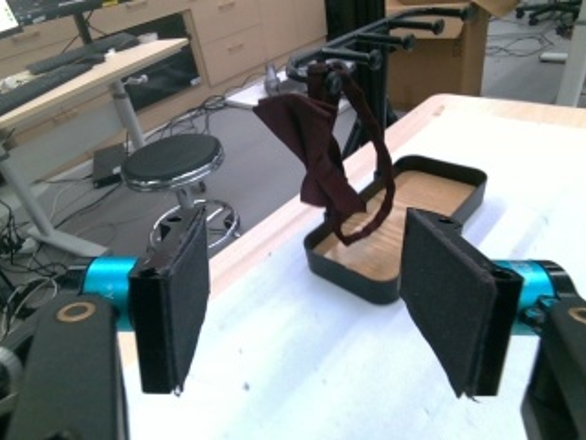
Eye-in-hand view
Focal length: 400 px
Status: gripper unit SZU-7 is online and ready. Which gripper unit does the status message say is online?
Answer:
Unit SZU-7
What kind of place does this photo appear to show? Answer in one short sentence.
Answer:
It looks like an office or lab workspace with desks and cables on the floor.
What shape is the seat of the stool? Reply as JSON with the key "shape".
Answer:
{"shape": "round"}
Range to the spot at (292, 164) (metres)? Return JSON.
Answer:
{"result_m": 1.885}
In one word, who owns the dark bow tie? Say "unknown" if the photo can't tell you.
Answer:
Unknown
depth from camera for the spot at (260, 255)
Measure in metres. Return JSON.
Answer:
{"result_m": 0.420}
